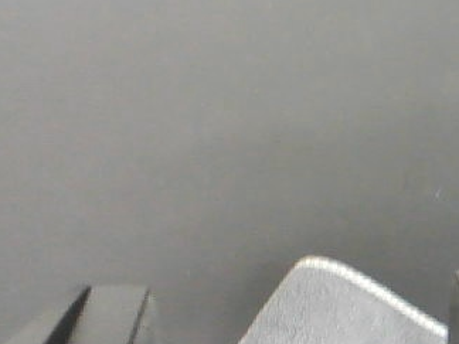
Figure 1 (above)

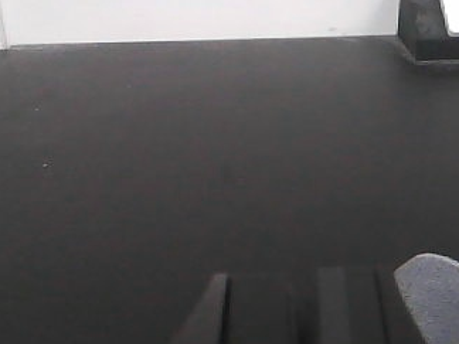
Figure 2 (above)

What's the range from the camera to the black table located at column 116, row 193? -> 49.9 cm
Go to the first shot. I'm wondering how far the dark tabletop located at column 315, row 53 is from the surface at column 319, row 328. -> 18.2 cm
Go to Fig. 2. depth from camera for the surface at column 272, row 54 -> 73.9 cm
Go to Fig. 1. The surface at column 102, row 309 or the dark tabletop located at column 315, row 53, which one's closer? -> the surface at column 102, row 309
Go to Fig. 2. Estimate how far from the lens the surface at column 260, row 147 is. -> 55.0 cm
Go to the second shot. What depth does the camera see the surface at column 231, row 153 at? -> 54.4 cm
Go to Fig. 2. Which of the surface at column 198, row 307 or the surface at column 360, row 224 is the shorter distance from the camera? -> the surface at column 198, row 307
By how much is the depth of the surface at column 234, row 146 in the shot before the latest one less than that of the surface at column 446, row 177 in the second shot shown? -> 8.0 cm
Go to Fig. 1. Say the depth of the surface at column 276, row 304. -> 34.3 cm
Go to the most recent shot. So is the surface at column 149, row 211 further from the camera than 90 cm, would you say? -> no
